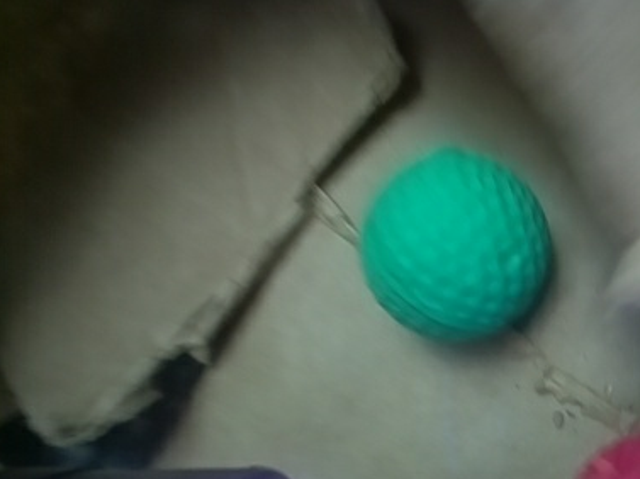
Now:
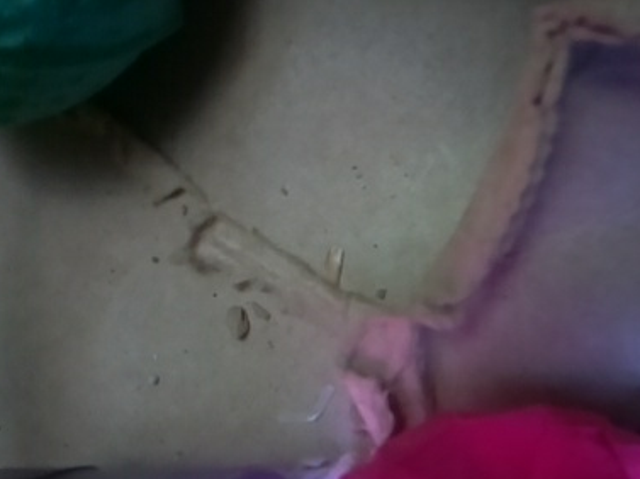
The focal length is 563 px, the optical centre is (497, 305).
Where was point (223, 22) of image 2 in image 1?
[557, 277]
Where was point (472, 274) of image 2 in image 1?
out of view
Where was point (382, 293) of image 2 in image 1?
[631, 406]
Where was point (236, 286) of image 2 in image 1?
[559, 401]
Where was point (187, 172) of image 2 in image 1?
[537, 345]
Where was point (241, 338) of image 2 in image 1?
[559, 427]
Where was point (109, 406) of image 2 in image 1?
[486, 459]
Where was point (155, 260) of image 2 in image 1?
[517, 387]
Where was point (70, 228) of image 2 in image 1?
[473, 369]
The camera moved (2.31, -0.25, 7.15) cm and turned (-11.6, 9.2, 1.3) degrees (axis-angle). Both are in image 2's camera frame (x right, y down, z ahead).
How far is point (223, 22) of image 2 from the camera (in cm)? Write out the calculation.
Same point in image 1: (557, 277)
Lens distortion: too large to triangulate
Depth ≈ 6.0 cm
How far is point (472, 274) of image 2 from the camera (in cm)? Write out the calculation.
Same point in image 1: out of view, so can't triangulate
Depth ≈ 6.2 cm
